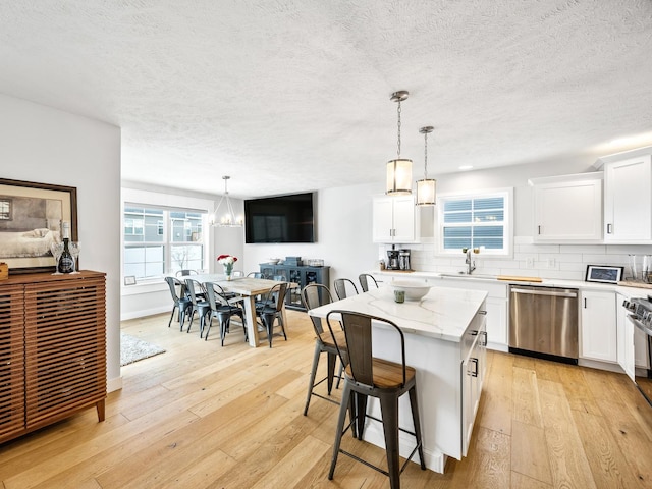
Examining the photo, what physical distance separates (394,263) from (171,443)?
12.4 feet

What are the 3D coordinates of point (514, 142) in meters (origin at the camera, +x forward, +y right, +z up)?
(3.13, 2.02, 1.10)

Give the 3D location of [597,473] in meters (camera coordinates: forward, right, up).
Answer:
(1.79, 1.66, -1.40)

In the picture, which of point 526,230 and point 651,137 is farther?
point 526,230

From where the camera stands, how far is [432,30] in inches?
57.6

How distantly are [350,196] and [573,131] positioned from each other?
3.42 m

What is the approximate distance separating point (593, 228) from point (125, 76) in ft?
15.7

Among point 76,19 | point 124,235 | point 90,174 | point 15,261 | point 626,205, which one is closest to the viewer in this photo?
point 76,19

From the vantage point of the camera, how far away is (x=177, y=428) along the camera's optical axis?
222cm

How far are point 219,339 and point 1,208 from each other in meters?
2.74

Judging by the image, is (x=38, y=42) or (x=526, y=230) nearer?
(x=38, y=42)

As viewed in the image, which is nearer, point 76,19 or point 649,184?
point 76,19

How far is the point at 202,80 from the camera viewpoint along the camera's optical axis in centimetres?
195

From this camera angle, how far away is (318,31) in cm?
147

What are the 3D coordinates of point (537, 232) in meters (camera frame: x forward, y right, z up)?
(3.78, 2.74, 0.15)

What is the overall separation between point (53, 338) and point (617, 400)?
459 cm

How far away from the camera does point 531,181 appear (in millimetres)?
3812

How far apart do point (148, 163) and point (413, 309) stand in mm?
3894

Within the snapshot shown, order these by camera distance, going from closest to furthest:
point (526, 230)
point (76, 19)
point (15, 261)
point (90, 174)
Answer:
1. point (76, 19)
2. point (15, 261)
3. point (90, 174)
4. point (526, 230)

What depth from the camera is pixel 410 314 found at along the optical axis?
1.99m

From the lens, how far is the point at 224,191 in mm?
6004

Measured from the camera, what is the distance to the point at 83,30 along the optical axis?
1.46 meters

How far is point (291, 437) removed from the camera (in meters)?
2.11
